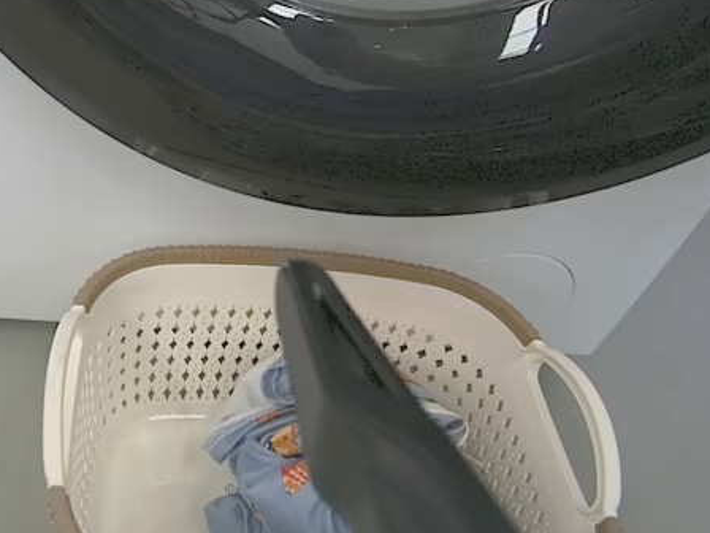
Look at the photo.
depth reading for the surface at (x=564, y=178): 43.6 cm
the surface at (x=648, y=473) depth: 63.8 cm
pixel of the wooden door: wooden door not visible
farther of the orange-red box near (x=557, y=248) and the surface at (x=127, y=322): orange-red box not visible
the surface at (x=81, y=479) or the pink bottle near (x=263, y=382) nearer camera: pink bottle not visible
distance camera to the washing machine door near (x=114, y=57): 35.4 cm
